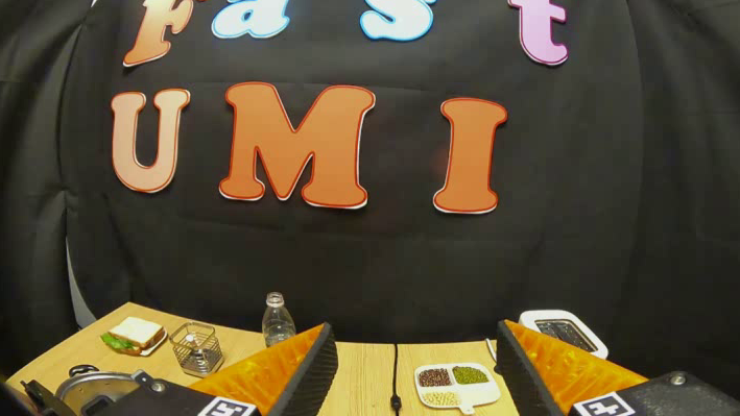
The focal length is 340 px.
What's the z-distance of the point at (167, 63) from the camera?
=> It's 0.647 meters away.
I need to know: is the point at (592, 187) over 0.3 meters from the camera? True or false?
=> True.
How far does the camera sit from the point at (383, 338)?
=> That's 0.740 meters.
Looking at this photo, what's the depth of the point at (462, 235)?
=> Around 0.693 meters.
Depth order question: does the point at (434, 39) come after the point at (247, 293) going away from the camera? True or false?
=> False.
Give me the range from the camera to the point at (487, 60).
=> 0.630 meters, roughly.
